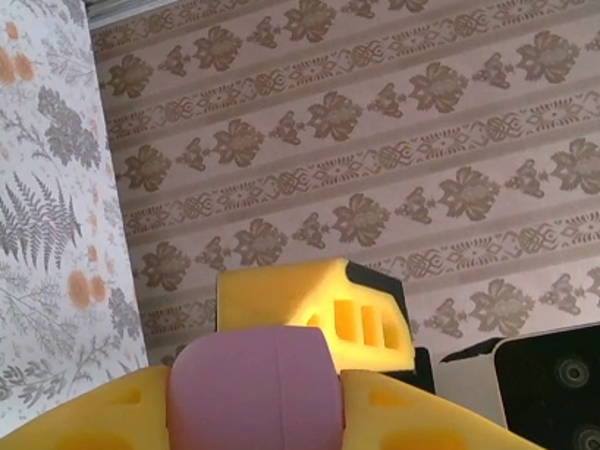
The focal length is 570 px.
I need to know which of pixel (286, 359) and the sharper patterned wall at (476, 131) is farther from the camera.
sharper patterned wall at (476, 131)
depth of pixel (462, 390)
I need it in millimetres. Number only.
182
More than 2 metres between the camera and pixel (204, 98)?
no
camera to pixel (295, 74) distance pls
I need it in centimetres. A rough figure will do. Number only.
77
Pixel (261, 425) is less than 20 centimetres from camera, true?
yes
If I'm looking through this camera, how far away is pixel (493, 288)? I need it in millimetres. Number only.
716
